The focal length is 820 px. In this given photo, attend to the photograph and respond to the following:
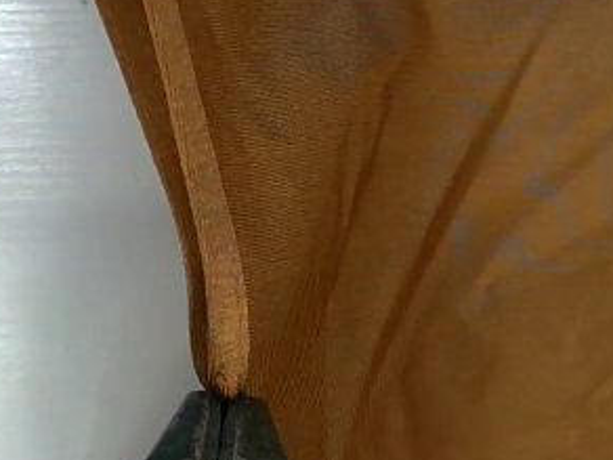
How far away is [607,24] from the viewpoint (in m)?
0.231

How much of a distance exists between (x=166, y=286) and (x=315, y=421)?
5.8 centimetres

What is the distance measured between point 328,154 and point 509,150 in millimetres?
53

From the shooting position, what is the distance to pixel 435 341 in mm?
244

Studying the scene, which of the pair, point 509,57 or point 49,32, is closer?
point 49,32

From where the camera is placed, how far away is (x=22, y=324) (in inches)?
8.53

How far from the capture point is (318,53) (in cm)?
21.1

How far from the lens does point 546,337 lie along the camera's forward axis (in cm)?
25.1

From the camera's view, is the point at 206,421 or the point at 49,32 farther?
the point at 49,32

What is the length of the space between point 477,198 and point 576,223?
0.032 meters

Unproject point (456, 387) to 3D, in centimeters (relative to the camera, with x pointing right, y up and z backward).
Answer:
(4.5, -4.8, -24.9)

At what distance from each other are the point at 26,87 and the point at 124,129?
26 millimetres

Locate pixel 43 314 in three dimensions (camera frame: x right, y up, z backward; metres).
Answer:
(-0.071, -0.023, -0.217)

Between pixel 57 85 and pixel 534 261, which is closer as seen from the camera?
pixel 57 85

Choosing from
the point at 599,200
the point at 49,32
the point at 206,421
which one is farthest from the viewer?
the point at 599,200

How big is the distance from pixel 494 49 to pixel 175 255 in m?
0.101

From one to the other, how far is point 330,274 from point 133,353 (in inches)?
2.33

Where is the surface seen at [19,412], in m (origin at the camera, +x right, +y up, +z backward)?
(-0.081, -0.051, -0.222)

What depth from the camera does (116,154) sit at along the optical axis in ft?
0.694

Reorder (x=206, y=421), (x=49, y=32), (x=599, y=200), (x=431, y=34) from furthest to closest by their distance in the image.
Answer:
(x=599, y=200) → (x=431, y=34) → (x=49, y=32) → (x=206, y=421)

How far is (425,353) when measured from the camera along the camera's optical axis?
0.803 feet

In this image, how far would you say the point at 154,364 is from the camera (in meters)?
0.228

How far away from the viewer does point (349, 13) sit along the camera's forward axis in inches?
8.40
